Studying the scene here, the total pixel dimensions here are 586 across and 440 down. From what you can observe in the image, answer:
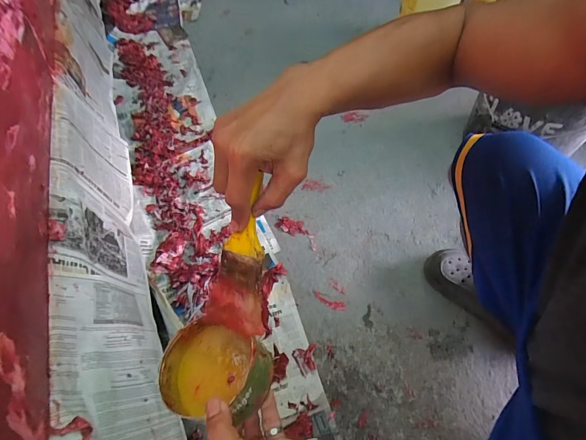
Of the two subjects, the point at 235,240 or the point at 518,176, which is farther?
the point at 518,176

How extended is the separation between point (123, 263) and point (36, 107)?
11.20 inches

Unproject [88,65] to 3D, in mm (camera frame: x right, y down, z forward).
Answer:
(-555, -422, 911)

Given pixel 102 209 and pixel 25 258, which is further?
pixel 102 209

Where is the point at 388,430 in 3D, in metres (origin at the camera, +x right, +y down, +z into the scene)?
(0.177, 0.388, 0.575)

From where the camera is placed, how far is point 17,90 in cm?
48.0

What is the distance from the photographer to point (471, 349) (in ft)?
2.048

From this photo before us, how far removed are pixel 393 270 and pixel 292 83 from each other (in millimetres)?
553

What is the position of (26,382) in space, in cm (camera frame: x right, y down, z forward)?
(-24.8, 15.2, 31.0)

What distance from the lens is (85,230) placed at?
0.530 m

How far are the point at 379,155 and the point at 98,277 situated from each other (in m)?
0.716

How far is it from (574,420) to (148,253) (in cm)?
82.2

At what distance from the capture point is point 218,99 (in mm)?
1120

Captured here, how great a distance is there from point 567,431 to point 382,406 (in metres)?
0.399

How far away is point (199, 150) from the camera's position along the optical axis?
0.977m

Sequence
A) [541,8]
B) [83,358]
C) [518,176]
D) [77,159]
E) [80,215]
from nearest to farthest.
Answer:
1. [541,8]
2. [518,176]
3. [83,358]
4. [80,215]
5. [77,159]

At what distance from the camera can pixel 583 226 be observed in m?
0.248

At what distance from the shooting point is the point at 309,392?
621mm

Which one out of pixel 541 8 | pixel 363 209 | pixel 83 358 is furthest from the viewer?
pixel 363 209

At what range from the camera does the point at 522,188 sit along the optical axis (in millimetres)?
365

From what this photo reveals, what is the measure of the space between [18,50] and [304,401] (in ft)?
2.501

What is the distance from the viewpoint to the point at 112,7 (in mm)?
1486
